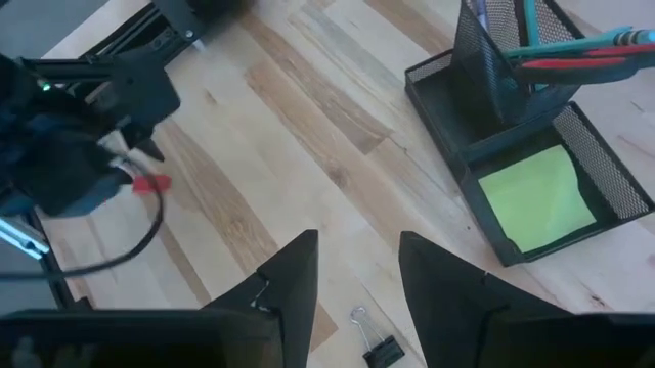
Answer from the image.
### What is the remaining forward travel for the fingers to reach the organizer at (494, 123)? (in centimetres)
21.4 centimeters

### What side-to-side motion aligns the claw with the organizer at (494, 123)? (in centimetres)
14.4 centimeters to the right

